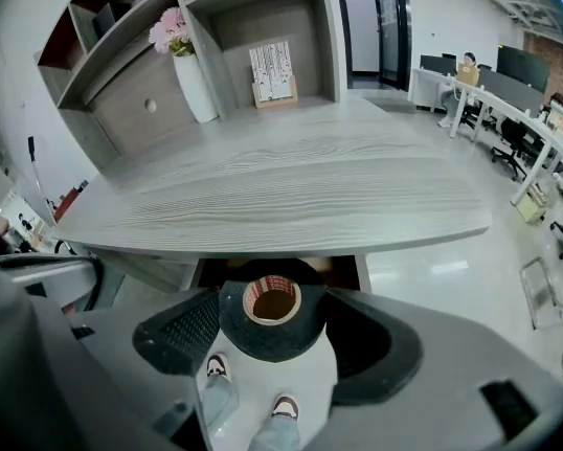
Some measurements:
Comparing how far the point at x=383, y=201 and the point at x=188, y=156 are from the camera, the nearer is the point at x=383, y=201.
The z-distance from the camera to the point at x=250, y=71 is 11.7 inches.
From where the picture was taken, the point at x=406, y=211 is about 3.7 inches away.
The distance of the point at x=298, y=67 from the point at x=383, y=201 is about 16.5 inches.
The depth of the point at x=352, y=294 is 3.3 inches.
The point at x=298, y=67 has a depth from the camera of 11.2 inches.
